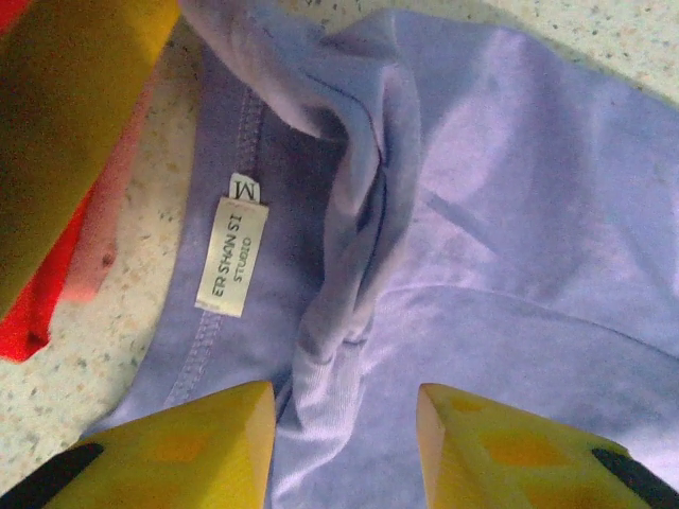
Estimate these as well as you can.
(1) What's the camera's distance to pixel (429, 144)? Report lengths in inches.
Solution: 5.1 in
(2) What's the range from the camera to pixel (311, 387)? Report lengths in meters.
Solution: 0.125 m
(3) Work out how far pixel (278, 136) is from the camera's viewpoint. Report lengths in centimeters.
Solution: 13.9 cm
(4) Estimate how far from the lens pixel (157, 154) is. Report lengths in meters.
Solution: 0.135 m
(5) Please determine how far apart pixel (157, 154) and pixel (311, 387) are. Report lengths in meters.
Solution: 0.090 m
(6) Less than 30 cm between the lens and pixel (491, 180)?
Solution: yes
